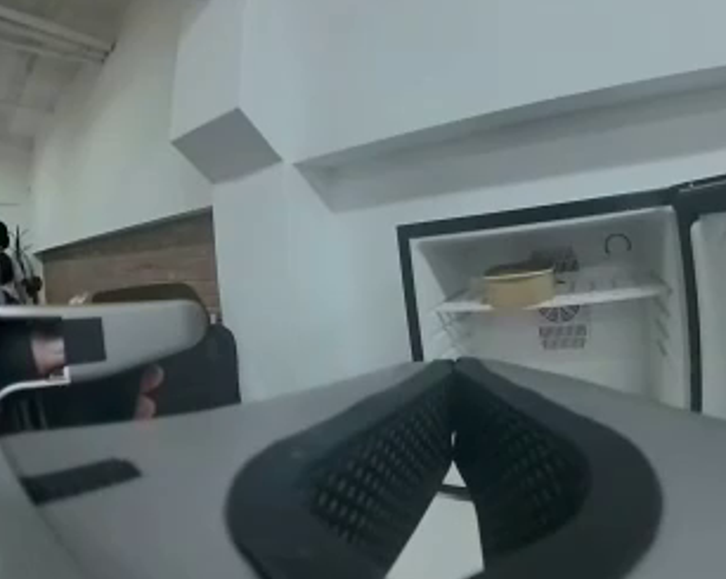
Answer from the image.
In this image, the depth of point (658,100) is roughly 559 mm.
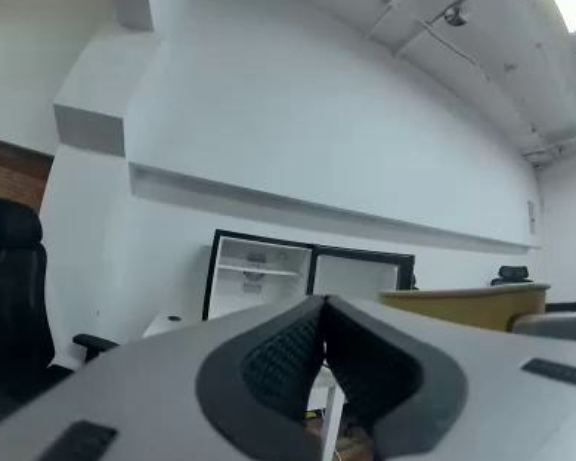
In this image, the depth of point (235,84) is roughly 1114 mm.
